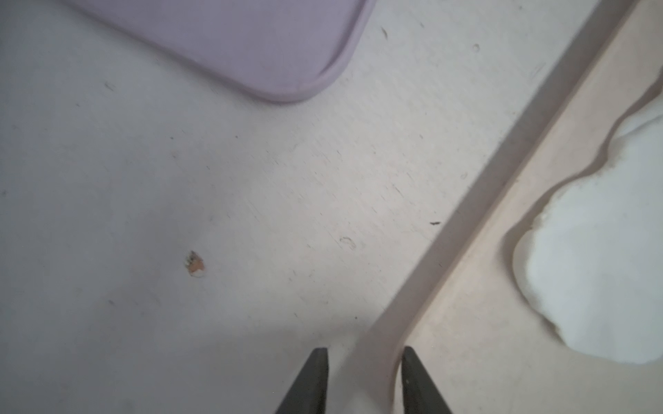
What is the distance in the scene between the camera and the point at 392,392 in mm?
107

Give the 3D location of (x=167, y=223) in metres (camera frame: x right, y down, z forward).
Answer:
(-0.083, 0.005, 0.112)

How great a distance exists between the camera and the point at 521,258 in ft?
0.345

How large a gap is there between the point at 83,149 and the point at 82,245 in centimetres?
4.3

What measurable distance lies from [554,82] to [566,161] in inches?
1.46

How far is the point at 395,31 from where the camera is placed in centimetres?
11.3

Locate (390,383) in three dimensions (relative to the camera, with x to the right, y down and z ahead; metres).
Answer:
(0.024, 0.075, 0.109)

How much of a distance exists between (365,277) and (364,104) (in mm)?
78

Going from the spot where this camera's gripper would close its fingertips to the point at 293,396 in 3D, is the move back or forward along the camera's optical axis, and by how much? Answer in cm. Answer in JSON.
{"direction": "back", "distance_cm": 2.9}

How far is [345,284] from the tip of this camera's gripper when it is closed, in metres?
0.024

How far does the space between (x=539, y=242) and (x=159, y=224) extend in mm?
177

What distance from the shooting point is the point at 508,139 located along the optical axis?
112 mm

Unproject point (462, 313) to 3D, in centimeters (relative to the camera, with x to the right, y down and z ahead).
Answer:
(5.8, 4.4, 10.8)

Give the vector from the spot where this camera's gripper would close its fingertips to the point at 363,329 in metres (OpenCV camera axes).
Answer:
(0.011, 0.002, 0.015)

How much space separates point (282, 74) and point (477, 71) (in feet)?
0.310

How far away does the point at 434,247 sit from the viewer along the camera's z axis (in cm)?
11.0

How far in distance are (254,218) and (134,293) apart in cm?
6.6

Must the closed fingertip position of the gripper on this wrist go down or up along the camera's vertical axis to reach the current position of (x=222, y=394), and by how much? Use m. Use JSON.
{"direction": "down", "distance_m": 0.030}

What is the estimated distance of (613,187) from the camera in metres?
0.106

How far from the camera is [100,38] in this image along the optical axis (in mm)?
114

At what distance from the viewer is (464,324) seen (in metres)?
0.108

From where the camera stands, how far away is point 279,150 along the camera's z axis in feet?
0.367
